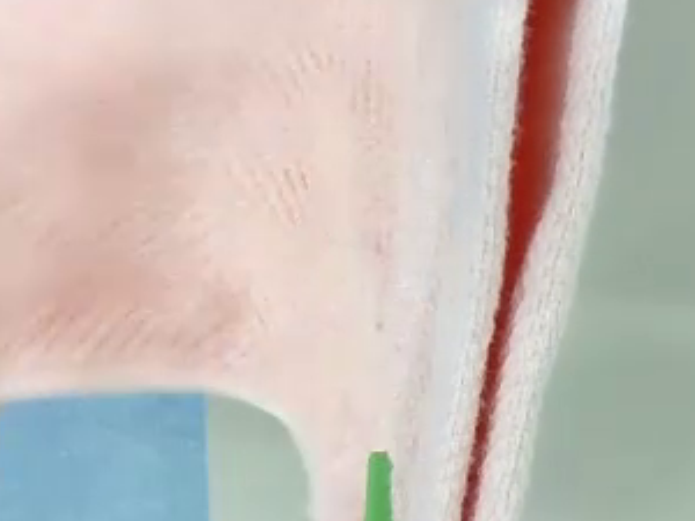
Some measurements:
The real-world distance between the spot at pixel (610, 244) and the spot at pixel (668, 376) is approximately 99 mm.
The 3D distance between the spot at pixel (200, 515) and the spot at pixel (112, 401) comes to 314 mm.
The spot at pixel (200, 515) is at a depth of 1778 mm.
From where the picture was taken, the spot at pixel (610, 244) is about 525 mm away.
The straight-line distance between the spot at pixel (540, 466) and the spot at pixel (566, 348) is 91 mm.
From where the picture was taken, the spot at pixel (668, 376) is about 530 mm away.
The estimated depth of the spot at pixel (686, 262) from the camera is 511 mm.
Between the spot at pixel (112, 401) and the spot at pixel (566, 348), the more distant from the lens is the spot at pixel (112, 401).
